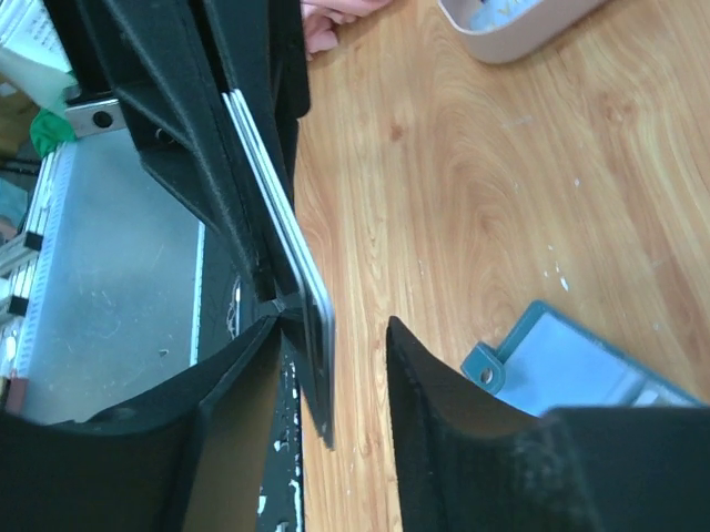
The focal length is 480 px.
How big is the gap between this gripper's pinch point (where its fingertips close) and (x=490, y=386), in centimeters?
15.7

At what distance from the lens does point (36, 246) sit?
2.408 feet

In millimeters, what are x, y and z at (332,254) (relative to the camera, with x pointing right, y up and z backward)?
(-20, 10, -413)

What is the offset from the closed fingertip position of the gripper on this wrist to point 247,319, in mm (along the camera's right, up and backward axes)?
(-90, -31, -289)

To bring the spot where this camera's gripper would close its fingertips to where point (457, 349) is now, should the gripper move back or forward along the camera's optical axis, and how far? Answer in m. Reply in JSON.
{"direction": "forward", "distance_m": 0.175}

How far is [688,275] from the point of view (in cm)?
26.6

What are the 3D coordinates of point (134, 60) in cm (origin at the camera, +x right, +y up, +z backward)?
(-6.4, 6.0, -13.6)

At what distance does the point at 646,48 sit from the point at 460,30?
0.415 ft

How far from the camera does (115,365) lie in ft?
1.727

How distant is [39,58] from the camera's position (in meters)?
0.739

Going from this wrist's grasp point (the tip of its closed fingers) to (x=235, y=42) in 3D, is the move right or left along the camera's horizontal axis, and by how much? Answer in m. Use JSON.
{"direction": "left", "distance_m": 0.019}

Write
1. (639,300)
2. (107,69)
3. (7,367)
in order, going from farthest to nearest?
(7,367)
(639,300)
(107,69)

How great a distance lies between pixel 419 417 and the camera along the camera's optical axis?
76mm

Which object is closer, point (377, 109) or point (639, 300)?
point (639, 300)

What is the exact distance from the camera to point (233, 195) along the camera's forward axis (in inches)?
4.14

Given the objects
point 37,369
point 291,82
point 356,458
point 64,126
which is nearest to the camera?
point 291,82

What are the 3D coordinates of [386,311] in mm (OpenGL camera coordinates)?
(24, -35, -364)

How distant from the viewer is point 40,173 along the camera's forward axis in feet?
2.794

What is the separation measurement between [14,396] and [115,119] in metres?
0.606

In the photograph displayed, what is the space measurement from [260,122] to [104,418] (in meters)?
0.069

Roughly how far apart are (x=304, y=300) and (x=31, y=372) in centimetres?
67.6

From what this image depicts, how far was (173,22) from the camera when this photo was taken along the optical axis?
103 millimetres

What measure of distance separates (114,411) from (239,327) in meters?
0.372

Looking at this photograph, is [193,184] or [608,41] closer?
[193,184]

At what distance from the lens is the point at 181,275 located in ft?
1.691

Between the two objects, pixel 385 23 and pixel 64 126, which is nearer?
pixel 385 23

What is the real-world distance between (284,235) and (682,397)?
237mm
